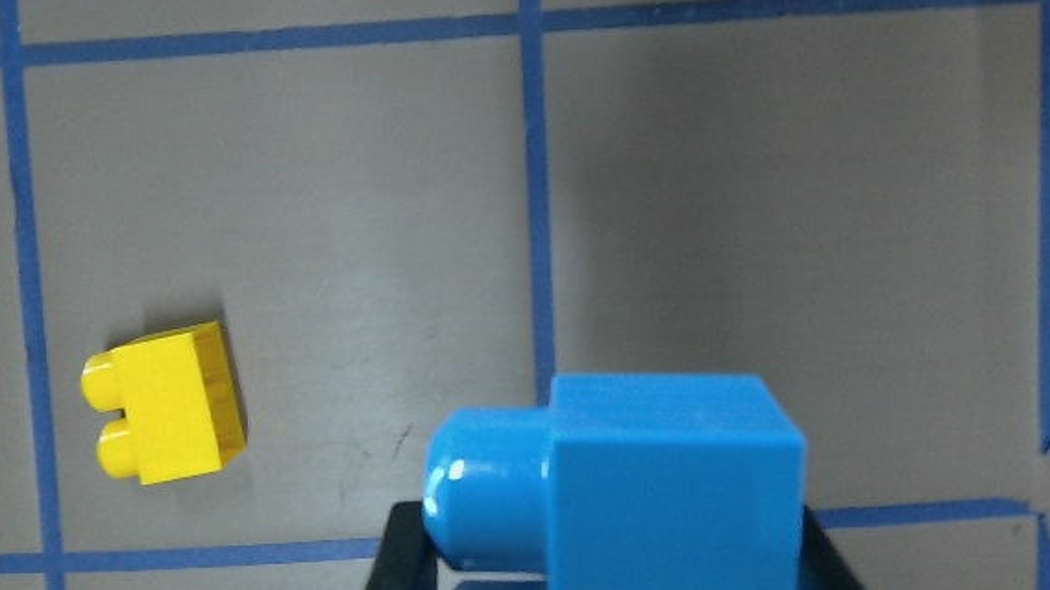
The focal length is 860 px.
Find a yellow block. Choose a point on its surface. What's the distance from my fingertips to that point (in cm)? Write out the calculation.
Where the fingertips would meet: pixel (609, 540), depth ≈ 16.0 cm
Yellow block: pixel (170, 381), depth ≈ 37.6 cm
Ahead = object depth − fingertip depth = 37.6 − 16.0 = 21.6 cm
Right of the fingertips ≈ -17.5 cm
Down from the fingertips ≈ 0.8 cm
Distance = √(ahead² + right² + down²) = √(21.6² + (-17.5)² + 0.8²) = 27.8 cm
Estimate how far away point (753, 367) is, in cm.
40.8
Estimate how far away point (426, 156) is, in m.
0.40
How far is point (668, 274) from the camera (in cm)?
40.4
